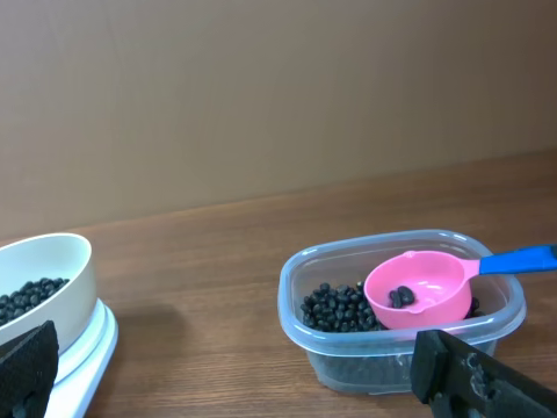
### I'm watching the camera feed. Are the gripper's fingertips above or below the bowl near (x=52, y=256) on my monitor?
Below

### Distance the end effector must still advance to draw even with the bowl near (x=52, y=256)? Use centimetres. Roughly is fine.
About 28 centimeters

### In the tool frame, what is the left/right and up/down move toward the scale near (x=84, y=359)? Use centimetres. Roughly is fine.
Left by 14 centimeters, down by 19 centimeters

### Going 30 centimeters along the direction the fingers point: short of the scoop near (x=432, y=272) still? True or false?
False

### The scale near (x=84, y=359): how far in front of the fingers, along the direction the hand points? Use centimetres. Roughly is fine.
About 17 centimeters

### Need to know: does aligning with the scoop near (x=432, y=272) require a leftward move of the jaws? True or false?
False

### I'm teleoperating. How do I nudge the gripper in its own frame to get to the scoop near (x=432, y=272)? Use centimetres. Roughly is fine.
Right by 15 centimeters, down by 10 centimeters, forward by 18 centimeters

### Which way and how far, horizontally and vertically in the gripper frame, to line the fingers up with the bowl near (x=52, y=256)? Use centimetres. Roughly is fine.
Left by 21 centimeters, down by 15 centimeters

